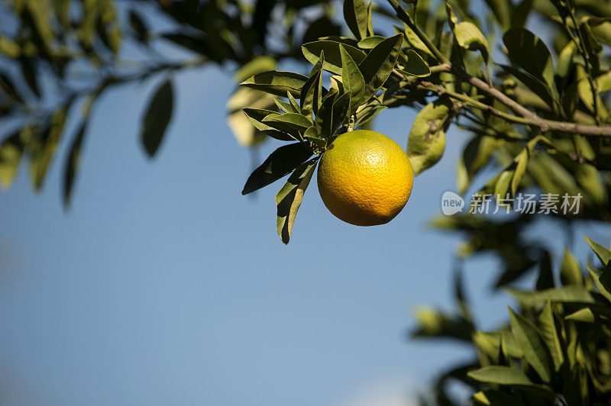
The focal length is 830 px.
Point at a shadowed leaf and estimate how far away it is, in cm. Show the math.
Pixel: (156, 117)
Opposite edges: (149, 156), (168, 79)
Size in pixels = √((168 − 149)² + (156 − 79)²) = 79 px
True size ≈ 7.8 cm
Depth = focal length × true size / size in pixels = 830 × 7.8 / 79 = 81.9 cm
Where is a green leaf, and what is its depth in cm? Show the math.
Pixel: (73, 162)
Opposite edges: (63, 206), (84, 119)
Size in pixels = √((84 − 63)² + (206 − 119)²) = 89 px
True size ≈ 9.4 cm
Depth = focal length × true size / size in pixels = 830 × 9.4 / 89 = 87.7 cm
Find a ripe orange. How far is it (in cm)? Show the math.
Pixel: (364, 178)
Opposite edges: (336, 138), (393, 217)
Size in pixels = √((393 − 336)² + (217 − 138)²) = 97 px
True size ≈ 6.4 cm
Depth = focal length × true size / size in pixels = 830 × 6.4 / 97 = 54.8 cm
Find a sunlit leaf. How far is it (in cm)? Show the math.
Pixel: (428, 135)
Opposite edges: (415, 174), (440, 99)
Size in pixels = √((440 − 415)² + (174 − 99)²) = 79 px
True size ≈ 5.6 cm
Depth = focal length × true size / size in pixels = 830 × 5.6 / 79 = 58.8 cm
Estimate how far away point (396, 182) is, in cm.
54.0
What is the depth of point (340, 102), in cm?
51.8
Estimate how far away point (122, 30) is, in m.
0.874
